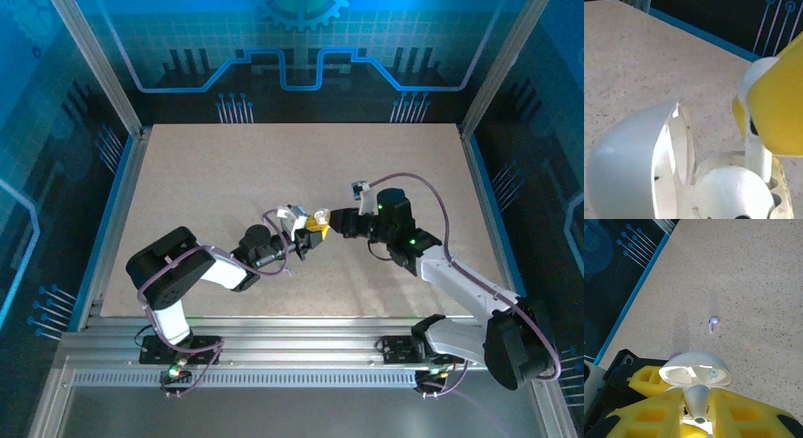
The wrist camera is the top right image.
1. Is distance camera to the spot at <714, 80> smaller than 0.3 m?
Nope
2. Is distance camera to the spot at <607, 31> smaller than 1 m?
Yep
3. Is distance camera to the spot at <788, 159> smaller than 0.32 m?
Nope
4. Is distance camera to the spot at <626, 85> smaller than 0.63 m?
Yep
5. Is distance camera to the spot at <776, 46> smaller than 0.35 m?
Nope
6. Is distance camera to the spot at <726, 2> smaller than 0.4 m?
Nope
